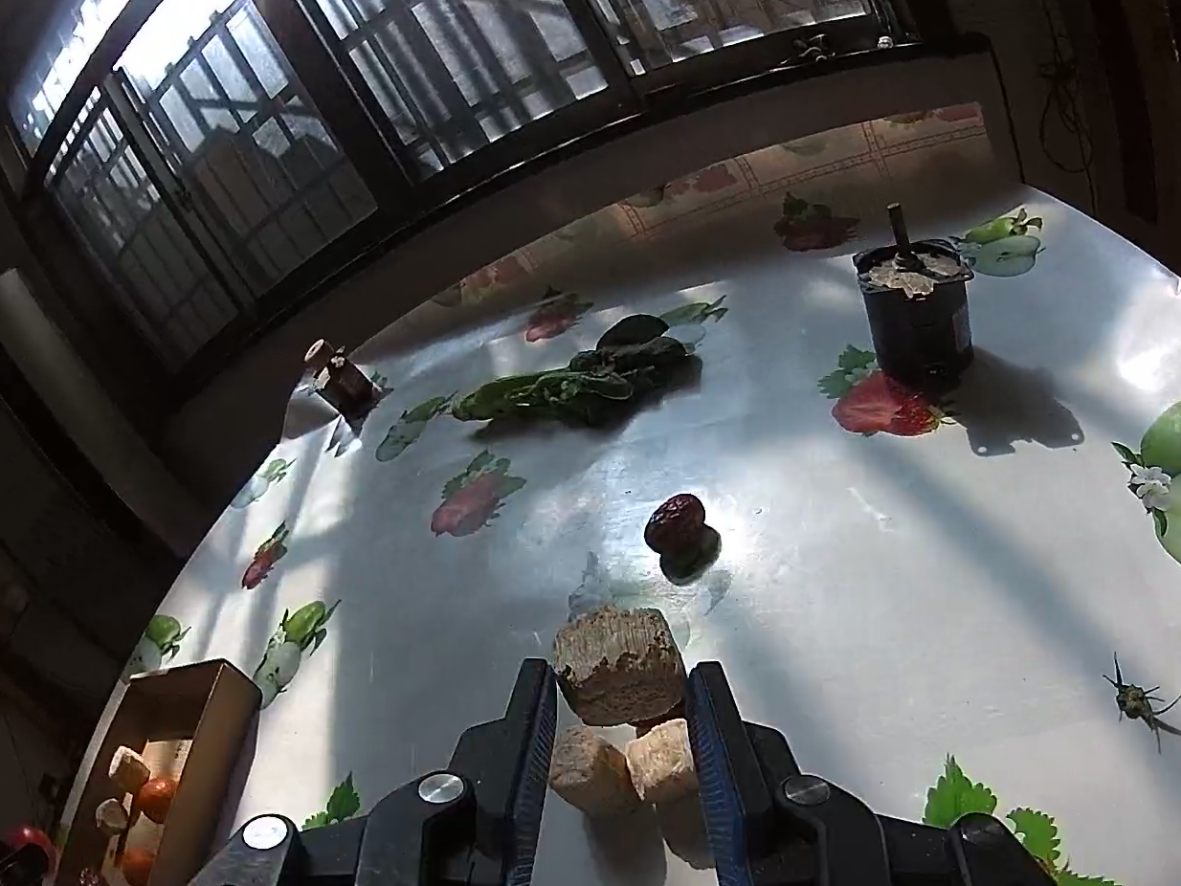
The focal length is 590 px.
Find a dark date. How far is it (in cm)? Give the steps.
Location: (676, 522)
Opposite edges: (663, 555), (693, 495)
Span in the image = √((693 − 663)² + (555 − 495)²) = 67 px
Physical span ≈ 3.1 cm
Depth = focal length × physical span ÷ span in the image = 590 × 3.1 ÷ 67 = 27.3 cm
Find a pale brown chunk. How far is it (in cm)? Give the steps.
Location: (618, 665)
Opposite edges: (563, 690), (676, 644)
Span in the image = √((676 − 563)² + (690 − 644)²) = 122 px
Physical span ≈ 2.5 cm
Depth = focal length × physical span ÷ span in the image = 590 × 2.5 ÷ 122 = 12.1 cm
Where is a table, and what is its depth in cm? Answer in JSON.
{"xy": [862, 590], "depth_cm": 21.2}
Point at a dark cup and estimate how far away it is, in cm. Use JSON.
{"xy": [917, 312], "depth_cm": 24.7}
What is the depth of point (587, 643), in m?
0.12
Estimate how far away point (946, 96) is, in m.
0.79
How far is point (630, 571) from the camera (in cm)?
27.4
